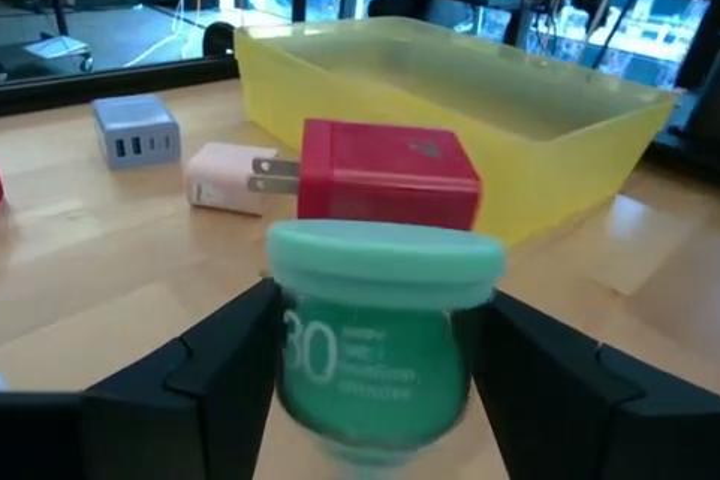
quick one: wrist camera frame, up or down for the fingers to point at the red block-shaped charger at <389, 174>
up
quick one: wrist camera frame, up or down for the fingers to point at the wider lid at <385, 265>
up
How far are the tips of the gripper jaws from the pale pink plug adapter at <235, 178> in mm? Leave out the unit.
164
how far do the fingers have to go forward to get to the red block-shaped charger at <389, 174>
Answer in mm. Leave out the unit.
47
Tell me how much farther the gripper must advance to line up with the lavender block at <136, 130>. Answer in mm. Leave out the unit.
201
